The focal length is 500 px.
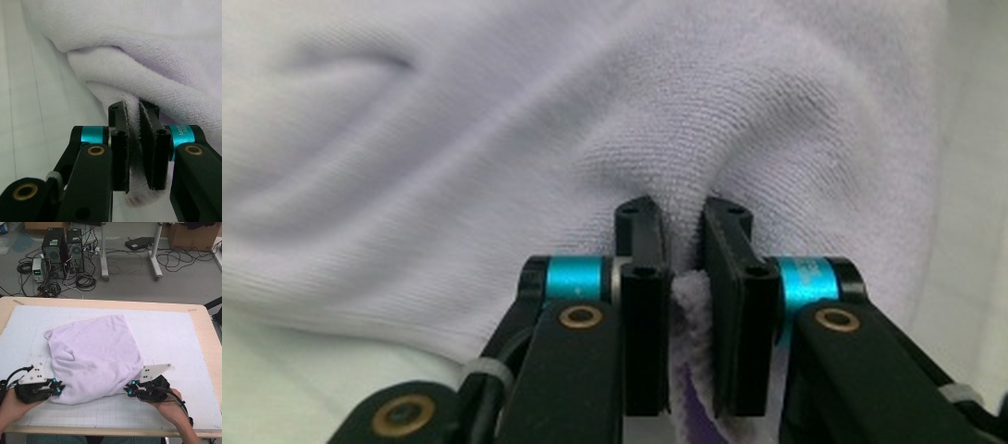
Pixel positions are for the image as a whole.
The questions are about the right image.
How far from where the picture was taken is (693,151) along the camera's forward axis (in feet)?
0.334

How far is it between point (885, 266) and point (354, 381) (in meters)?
0.138

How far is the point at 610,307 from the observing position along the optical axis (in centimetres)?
7.4

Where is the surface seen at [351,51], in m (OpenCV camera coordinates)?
(-0.105, -0.068, 0.197)

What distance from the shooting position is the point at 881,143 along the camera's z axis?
0.399 feet

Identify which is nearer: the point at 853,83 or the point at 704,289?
the point at 704,289

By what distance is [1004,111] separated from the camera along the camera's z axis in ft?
0.619

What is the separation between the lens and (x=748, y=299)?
0.246ft

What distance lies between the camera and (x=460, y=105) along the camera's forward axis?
0.561 feet

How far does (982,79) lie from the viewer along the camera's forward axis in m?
0.198

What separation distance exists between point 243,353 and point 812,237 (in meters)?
0.154

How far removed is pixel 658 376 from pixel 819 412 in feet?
0.081

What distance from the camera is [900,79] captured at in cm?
12.9

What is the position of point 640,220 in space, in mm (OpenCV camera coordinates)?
(5, 0, 95)

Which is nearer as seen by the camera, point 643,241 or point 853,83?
point 643,241

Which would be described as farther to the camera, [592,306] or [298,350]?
[298,350]

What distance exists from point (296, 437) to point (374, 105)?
0.110 m
